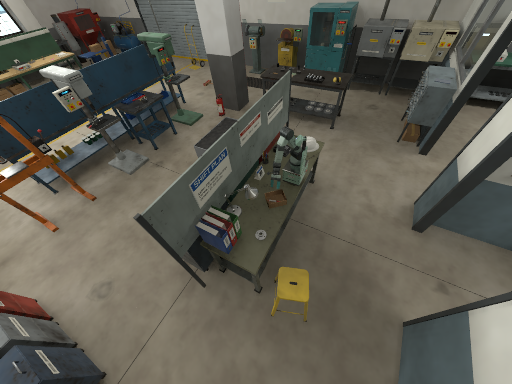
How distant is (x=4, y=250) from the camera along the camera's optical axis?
2980 mm

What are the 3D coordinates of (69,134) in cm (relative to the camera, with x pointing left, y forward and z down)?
(451.6, 490.7, -139.2)

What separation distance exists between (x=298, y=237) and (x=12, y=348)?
9.221 ft

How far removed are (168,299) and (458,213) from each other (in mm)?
3629

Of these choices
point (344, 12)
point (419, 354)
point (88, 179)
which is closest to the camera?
point (419, 354)

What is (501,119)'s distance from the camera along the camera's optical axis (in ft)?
5.829

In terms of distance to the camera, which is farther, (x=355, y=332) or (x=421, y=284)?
(x=421, y=284)

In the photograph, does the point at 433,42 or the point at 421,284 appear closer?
the point at 421,284

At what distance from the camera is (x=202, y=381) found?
191.7 cm

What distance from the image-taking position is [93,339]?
2194 mm

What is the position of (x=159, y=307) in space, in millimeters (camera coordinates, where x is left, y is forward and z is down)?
(1118, 2347, 1338)

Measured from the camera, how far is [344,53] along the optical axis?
5017 millimetres

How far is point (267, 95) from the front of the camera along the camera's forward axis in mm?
2223

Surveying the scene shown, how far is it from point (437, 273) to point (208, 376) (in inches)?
107.47

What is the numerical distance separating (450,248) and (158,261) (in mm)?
3743

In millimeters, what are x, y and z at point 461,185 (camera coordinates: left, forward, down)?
(-2044, 2016, -65)

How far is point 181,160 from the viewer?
398.8 centimetres

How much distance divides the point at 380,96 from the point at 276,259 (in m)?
4.888

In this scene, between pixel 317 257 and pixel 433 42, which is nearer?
pixel 317 257

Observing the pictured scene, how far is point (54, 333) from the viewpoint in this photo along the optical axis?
2076mm

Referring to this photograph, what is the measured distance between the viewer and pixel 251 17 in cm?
583.8

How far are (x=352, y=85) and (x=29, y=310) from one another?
287.19 inches

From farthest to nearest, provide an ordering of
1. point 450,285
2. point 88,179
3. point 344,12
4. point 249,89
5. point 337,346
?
1. point 249,89
2. point 344,12
3. point 88,179
4. point 450,285
5. point 337,346
